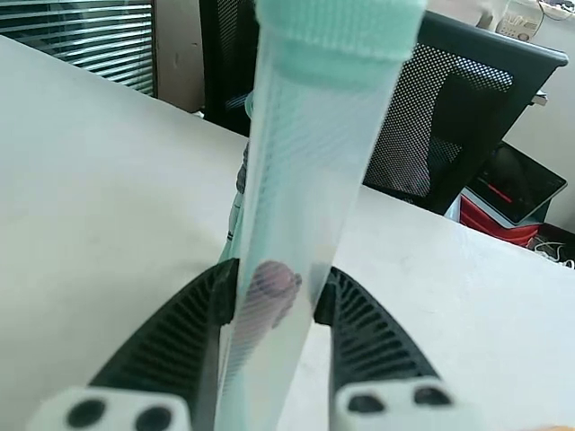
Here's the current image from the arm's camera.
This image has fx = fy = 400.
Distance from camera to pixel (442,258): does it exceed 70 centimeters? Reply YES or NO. NO
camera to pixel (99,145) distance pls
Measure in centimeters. About 33.7 centimeters
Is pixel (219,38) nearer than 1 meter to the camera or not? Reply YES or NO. YES
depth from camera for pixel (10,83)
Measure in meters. About 0.365 meters
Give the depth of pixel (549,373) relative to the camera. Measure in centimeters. About 29.0 centimeters
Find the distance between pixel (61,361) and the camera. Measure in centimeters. About 20.0 centimeters
